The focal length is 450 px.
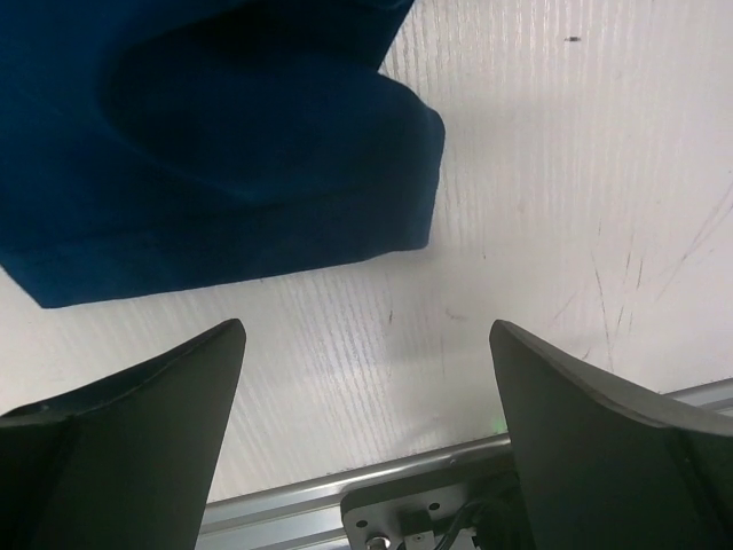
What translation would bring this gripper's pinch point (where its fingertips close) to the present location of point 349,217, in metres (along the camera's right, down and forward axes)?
(-0.005, -0.040, 0.013)

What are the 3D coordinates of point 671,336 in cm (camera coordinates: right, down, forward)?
(15.0, 2.9, 21.9)

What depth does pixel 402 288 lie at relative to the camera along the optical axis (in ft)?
0.607

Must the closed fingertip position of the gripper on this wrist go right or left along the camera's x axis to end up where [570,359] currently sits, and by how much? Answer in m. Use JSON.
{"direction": "right", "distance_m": 0.050}

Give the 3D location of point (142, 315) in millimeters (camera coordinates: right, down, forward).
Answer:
(-90, 15, 176)

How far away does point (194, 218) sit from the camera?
15.5cm

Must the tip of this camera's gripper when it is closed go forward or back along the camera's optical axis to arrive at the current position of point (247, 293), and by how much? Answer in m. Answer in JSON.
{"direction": "forward", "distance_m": 0.028}

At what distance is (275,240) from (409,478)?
0.508 ft

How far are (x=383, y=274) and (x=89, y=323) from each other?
11.8 cm

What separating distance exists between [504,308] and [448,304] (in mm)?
26

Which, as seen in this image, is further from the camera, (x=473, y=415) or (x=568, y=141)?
(x=473, y=415)

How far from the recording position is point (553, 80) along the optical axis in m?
0.155

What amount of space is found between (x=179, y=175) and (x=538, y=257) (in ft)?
0.465

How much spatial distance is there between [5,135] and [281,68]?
0.289 feet

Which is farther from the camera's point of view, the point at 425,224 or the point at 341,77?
the point at 425,224

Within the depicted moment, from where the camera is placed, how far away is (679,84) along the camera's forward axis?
161 millimetres

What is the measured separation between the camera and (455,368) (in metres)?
0.209

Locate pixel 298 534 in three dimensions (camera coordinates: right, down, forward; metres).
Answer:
(-0.040, 0.145, 0.249)

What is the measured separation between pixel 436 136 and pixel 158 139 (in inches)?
3.54

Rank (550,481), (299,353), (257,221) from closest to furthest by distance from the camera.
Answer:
(550,481) → (257,221) → (299,353)

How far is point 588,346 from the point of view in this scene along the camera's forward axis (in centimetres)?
21.4

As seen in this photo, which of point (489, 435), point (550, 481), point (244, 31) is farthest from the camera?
point (489, 435)

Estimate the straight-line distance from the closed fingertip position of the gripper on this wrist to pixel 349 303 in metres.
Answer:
0.037

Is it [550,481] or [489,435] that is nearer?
[550,481]

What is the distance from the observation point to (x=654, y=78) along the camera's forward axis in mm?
159

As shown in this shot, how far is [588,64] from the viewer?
0.504 ft

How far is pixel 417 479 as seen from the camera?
240 millimetres
